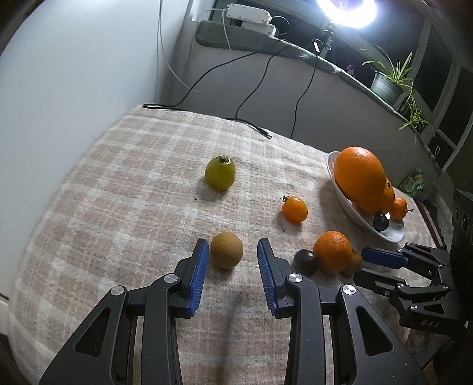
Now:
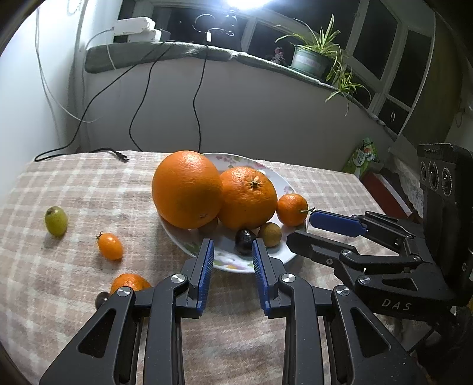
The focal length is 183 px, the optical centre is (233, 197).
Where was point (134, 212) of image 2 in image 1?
[298, 185]
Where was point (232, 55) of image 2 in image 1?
[336, 70]
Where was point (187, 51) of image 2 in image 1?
[301, 55]
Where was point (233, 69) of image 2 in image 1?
[334, 82]
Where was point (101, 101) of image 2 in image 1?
[207, 75]
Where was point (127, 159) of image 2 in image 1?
[270, 136]
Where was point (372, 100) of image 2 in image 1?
[423, 131]
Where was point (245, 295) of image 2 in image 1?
hidden
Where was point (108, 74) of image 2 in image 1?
[221, 52]
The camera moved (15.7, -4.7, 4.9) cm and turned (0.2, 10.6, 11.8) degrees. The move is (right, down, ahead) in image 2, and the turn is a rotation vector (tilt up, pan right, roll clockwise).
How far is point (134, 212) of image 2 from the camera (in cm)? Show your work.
In image 1: (298, 185)
Lens distortion: too large to triangulate
Estimated depth ≈ 19.6 cm
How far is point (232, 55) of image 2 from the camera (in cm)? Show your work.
In image 1: (336, 70)
Lens distortion: too large to triangulate
Estimated depth ≈ 38.8 cm
